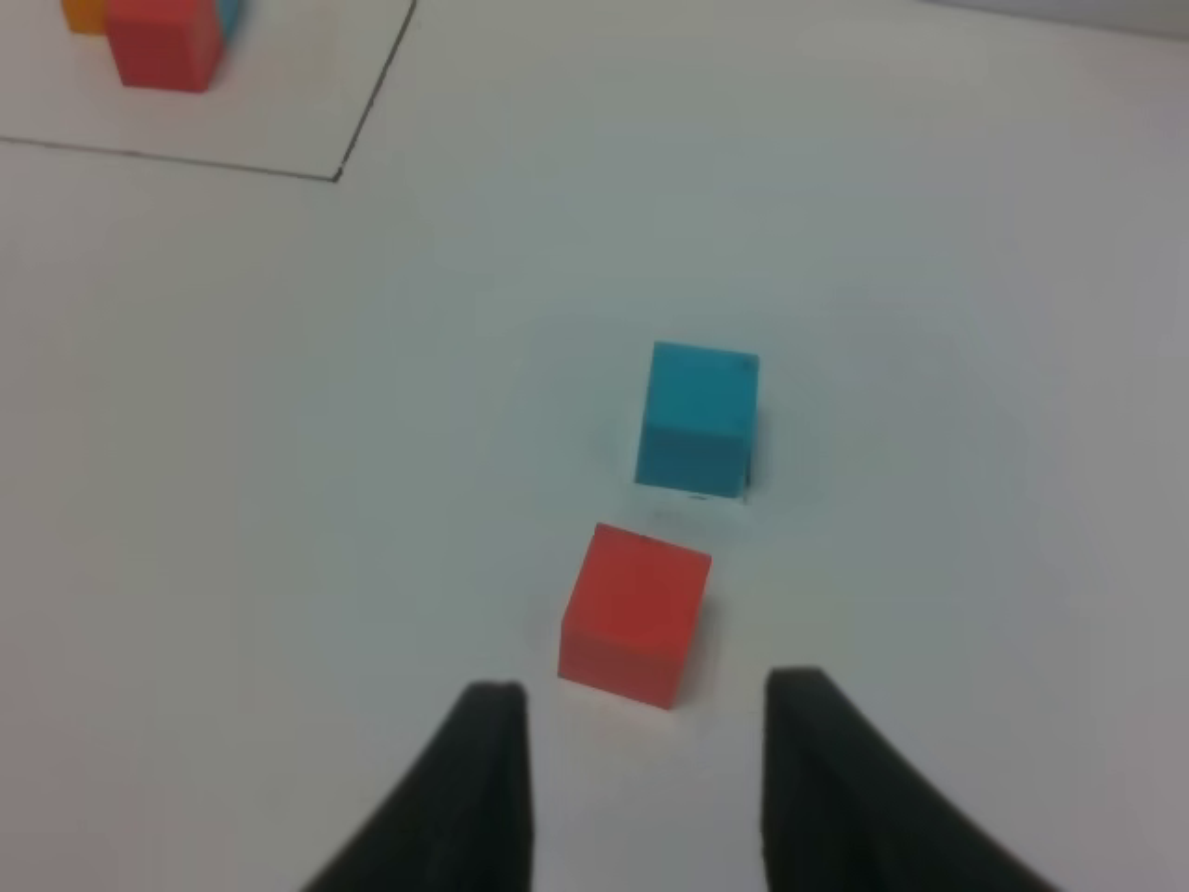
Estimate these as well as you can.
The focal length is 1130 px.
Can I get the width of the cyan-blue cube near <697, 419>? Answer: 0.042 m
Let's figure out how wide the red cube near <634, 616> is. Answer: 0.042 m
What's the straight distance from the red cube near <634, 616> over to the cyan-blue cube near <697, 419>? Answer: 0.083 m
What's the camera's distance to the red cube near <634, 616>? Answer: 0.363 m
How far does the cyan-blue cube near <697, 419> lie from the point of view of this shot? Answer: 0.410 m
